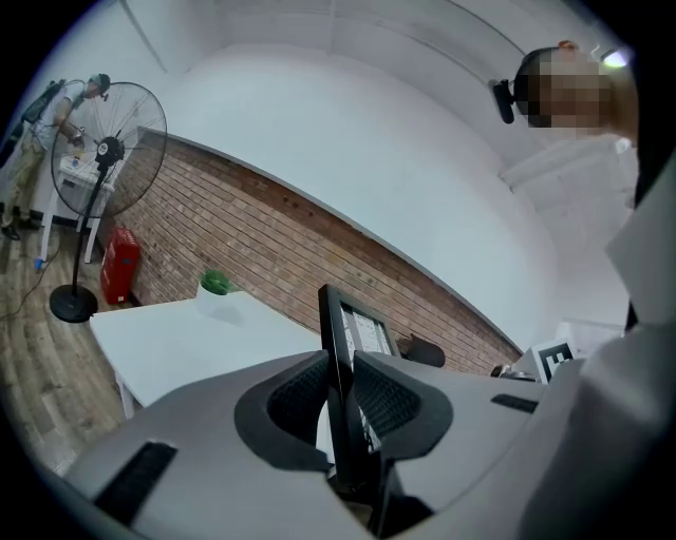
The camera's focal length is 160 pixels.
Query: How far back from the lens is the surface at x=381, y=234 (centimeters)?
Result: Looks like 85 cm.
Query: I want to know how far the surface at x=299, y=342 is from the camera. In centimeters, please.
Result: I'd estimate 70 cm.
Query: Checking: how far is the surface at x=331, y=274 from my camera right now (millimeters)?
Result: About 953 mm.
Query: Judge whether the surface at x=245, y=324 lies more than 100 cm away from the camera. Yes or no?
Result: no
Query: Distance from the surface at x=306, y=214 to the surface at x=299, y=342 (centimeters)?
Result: roughly 73 cm
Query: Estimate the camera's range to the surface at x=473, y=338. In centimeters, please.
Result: 108 cm.
